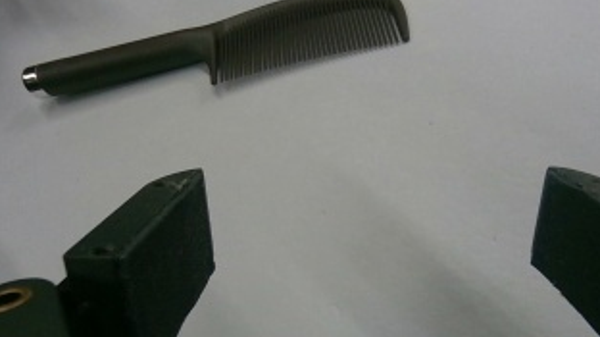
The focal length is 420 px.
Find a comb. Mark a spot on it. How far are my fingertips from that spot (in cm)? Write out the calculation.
Where the fingertips would meet: pixel (376, 224), depth ≈ 11.2 cm
Comb: pixel (345, 20), depth ≈ 22.4 cm
Ahead = object depth - fingertip depth = 22.4 - 11.2 = 11.2 cm
Right of the fingertips ≈ -0.8 cm
Down from the fingertips ≈ -10.3 cm
Straight-line distance = √(ahead² + right² + down²) = √(11.2² + (-0.8)² + (-10.3)²) = 15.2 cm
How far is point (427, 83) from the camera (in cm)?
19.4
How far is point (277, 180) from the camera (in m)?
0.185
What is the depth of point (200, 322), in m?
0.159
